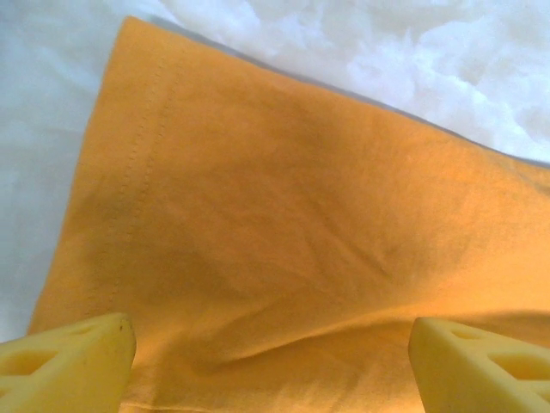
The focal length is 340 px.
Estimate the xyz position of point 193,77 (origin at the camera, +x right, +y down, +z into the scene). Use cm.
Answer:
(-2.9, -5.1, 13.0)

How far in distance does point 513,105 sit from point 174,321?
0.174 m

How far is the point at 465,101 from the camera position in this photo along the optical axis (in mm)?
150

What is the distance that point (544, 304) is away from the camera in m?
0.152

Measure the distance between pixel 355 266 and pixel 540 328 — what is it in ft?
0.314

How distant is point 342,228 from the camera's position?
13.7 centimetres

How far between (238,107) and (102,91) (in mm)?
51

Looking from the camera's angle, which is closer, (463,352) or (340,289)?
(463,352)

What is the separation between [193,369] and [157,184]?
70 mm

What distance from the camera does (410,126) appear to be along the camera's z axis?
14.4 centimetres

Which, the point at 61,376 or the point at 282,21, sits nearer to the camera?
the point at 61,376

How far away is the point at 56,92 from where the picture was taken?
12.2 centimetres

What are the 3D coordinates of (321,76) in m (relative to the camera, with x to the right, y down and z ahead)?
(0.022, -0.055, 0.139)

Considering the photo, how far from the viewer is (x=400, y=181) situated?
142 millimetres

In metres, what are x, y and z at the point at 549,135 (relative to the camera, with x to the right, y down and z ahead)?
(0.131, -0.035, 0.156)

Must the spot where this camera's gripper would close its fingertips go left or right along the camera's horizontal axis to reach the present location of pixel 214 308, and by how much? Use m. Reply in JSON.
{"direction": "left", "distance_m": 0.021}

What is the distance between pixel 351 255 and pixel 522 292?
0.083m

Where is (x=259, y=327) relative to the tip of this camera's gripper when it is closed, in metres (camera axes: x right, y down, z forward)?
(-0.005, 0.010, 0.034)

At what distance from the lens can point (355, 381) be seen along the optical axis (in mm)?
134

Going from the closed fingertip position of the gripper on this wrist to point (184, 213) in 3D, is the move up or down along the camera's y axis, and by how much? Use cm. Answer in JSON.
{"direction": "up", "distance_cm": 3.3}

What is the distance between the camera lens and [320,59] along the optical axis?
13.9cm

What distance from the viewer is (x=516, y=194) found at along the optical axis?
15.1cm

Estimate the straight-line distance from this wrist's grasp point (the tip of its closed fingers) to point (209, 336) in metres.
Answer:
0.041

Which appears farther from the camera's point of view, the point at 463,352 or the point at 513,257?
the point at 513,257

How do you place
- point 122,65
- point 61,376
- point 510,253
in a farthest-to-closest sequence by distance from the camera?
point 510,253 > point 122,65 > point 61,376

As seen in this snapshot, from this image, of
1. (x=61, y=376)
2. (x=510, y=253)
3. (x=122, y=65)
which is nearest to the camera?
(x=61, y=376)

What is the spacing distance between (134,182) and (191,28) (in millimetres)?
64
